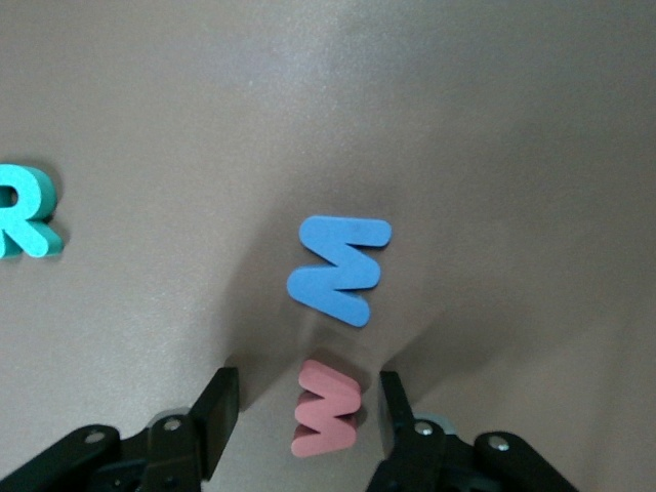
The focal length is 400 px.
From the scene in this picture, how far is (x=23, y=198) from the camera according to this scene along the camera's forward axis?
0.456 feet

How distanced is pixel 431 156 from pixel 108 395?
15.4cm

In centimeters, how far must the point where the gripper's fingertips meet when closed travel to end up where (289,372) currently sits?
2.1

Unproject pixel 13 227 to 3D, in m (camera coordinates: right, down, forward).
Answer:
(-0.113, -0.008, 0.141)

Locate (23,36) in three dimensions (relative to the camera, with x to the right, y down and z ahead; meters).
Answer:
(-0.109, -0.076, 0.140)

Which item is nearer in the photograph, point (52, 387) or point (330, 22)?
point (330, 22)

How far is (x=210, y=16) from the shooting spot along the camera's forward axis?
0.137m

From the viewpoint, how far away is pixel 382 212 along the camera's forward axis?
14.3cm

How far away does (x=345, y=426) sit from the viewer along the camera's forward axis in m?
0.145

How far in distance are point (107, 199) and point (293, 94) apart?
3.09 inches

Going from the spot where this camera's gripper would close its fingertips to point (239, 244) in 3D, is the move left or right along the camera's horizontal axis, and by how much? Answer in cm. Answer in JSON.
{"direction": "left", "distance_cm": 2.3}

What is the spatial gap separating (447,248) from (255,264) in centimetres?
7.0

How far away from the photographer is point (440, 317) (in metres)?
0.146

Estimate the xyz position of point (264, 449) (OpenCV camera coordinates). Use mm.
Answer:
(-26, 79, 156)

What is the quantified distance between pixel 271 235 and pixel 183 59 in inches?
2.70

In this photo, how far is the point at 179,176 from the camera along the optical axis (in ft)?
0.472

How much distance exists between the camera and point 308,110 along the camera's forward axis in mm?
139

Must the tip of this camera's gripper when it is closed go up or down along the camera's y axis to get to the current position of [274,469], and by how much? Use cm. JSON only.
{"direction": "down", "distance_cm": 2.5}

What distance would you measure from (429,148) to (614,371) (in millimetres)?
108

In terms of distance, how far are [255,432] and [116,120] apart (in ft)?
0.421

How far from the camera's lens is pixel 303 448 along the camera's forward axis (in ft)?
0.484

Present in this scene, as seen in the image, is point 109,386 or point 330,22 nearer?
point 330,22

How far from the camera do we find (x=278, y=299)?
14.8 centimetres

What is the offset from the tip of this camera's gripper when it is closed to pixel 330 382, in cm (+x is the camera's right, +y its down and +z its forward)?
(1.0, -1.4, -2.0)
